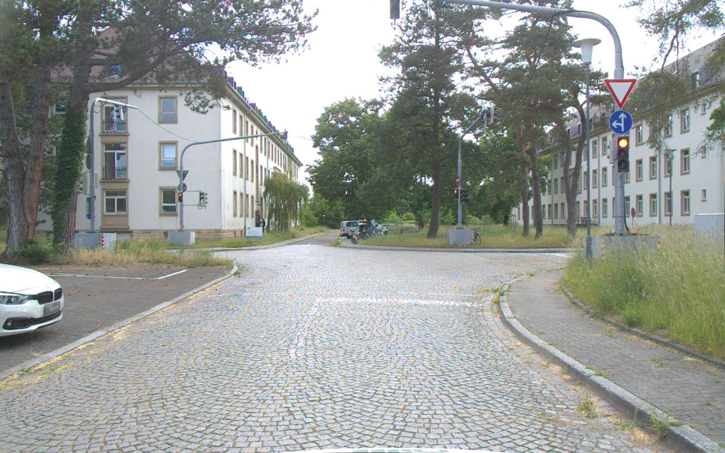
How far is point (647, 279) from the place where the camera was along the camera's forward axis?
9468mm

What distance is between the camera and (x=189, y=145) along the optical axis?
48.3m

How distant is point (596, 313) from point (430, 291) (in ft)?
16.4

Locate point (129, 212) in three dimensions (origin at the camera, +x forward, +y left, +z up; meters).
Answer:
(48.25, 18.91, 0.79)

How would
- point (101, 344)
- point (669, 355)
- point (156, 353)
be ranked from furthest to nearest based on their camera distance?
point (101, 344) → point (156, 353) → point (669, 355)

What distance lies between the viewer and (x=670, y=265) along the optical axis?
899 centimetres

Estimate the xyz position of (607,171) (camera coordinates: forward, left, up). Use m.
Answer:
(71.25, -27.91, 5.70)

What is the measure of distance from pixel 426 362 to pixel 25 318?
5098 mm

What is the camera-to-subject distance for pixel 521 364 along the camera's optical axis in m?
7.02

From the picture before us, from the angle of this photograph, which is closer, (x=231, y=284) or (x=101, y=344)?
(x=101, y=344)

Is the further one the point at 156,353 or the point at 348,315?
the point at 348,315

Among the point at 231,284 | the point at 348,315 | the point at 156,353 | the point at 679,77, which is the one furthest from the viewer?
the point at 679,77

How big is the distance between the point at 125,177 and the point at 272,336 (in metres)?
44.2

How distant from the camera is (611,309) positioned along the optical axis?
9233mm

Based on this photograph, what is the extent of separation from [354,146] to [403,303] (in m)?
44.0

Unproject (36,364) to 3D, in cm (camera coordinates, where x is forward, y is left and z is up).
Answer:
(723, 394, -160)

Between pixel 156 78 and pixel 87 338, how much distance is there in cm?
1068

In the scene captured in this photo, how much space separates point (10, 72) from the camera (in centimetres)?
1475

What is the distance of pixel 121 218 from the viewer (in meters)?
48.3

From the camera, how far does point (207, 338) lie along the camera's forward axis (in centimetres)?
853

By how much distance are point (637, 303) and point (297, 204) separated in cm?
6295

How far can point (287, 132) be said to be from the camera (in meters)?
39.1
